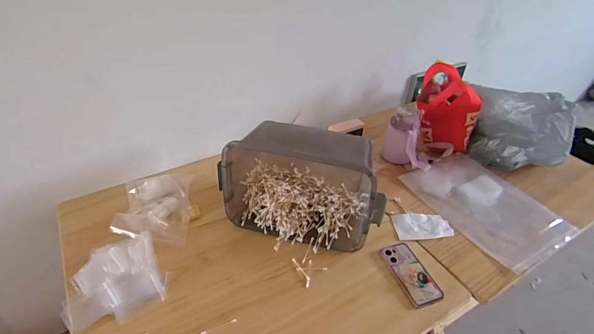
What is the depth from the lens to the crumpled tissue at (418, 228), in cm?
95.0
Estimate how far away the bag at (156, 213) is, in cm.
94.7
